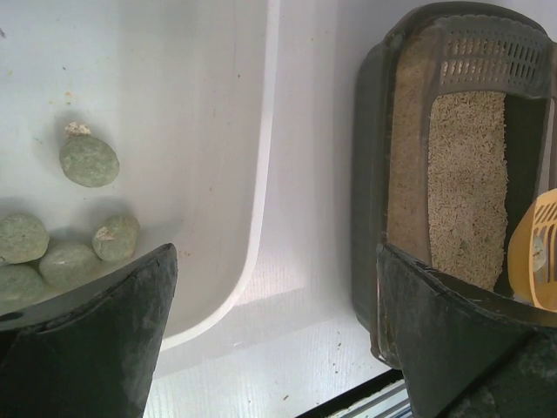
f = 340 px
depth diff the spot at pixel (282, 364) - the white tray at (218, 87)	0.097 m
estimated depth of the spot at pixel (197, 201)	0.271 m
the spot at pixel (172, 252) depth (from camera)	0.143 m
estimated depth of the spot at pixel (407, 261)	0.118 m
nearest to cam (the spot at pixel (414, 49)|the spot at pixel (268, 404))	the spot at pixel (414, 49)
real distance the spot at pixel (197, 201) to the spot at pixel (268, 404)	0.235 m
